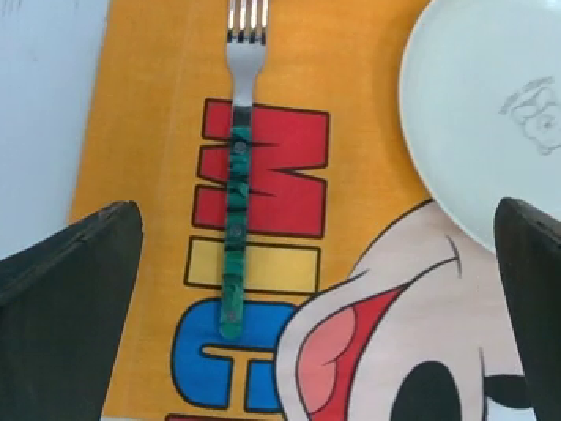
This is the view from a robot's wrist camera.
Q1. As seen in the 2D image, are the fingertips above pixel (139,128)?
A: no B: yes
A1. A

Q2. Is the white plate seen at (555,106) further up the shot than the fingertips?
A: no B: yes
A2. B

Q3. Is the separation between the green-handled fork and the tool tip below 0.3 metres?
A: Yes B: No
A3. A

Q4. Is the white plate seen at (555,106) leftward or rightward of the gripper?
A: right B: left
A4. A

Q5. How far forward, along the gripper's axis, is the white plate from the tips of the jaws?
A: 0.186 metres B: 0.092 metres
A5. A

